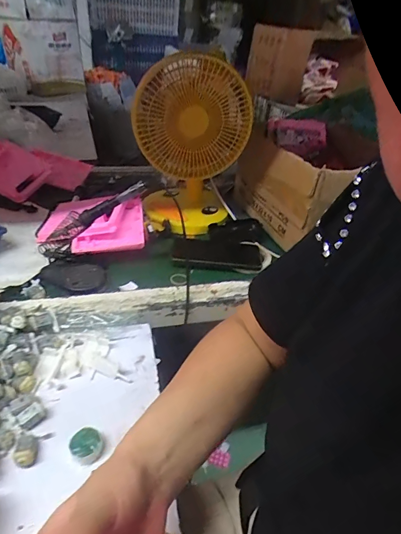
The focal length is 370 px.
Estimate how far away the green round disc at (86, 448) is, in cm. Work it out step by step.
Edge pixels: (86, 427), (86, 465)
Actual size ≈ 4.1 cm
Apparent size = 465 - 427 = 38 px
Distance from the camera = focal length · actual size / apparent size = 370 · 4.1 / 38 = 39.9 cm
